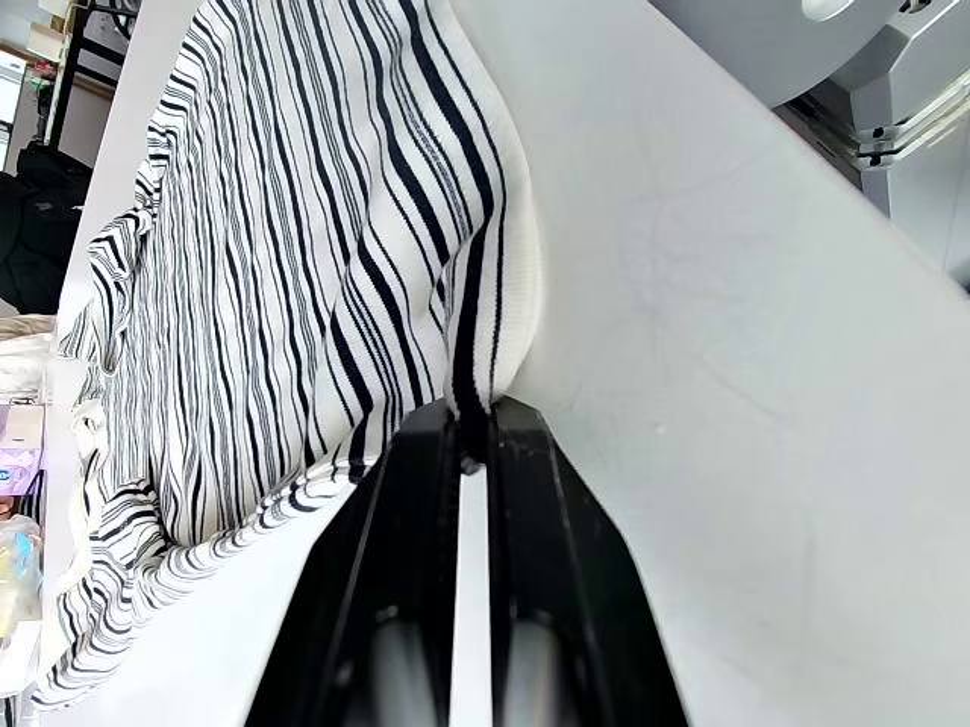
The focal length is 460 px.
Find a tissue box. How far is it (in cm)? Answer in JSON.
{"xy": [21, 420], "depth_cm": 74.6}
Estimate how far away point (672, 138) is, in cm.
9.2
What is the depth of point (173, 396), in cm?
24.7
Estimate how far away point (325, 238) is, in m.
0.156
